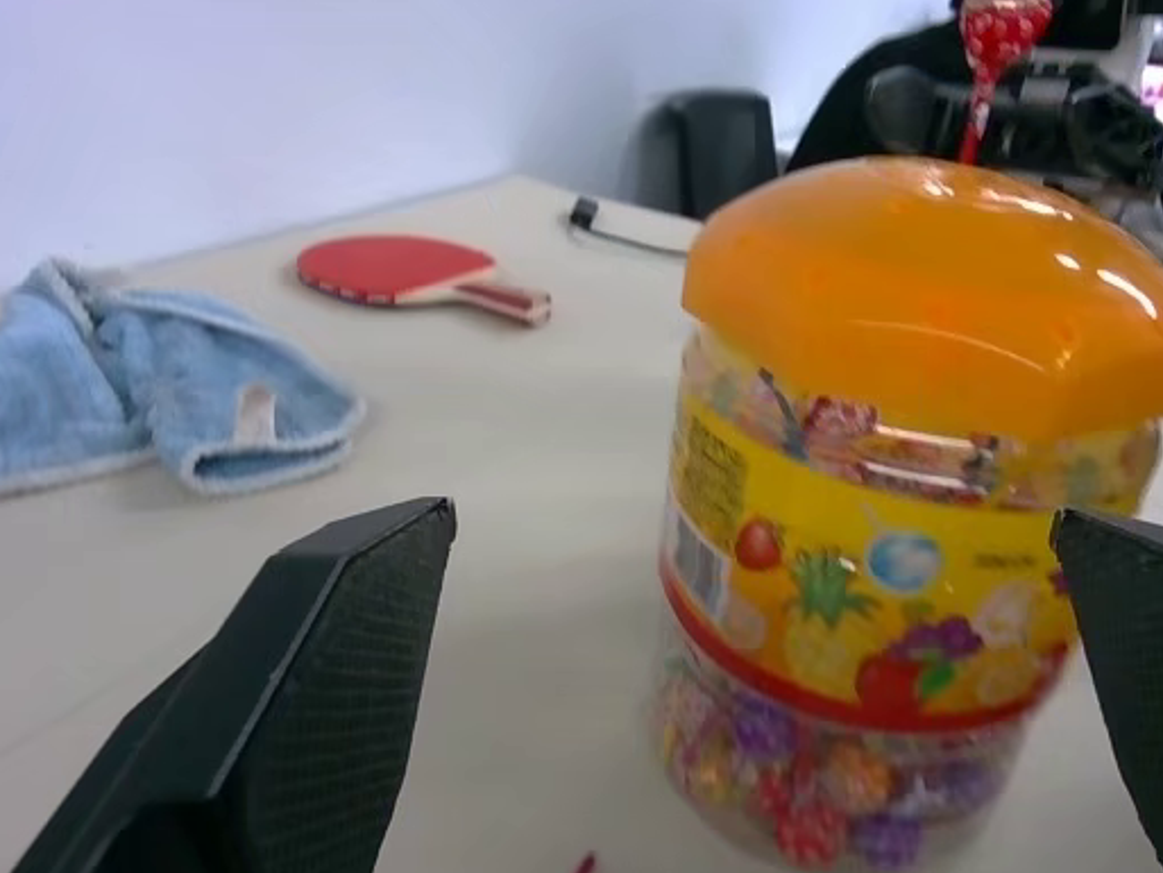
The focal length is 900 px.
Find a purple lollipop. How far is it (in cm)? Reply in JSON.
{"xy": [885, 840], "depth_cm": 26.4}
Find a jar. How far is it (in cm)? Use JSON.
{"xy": [935, 354], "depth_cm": 18.6}
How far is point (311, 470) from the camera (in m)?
0.44
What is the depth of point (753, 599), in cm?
22.9
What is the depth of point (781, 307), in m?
0.21
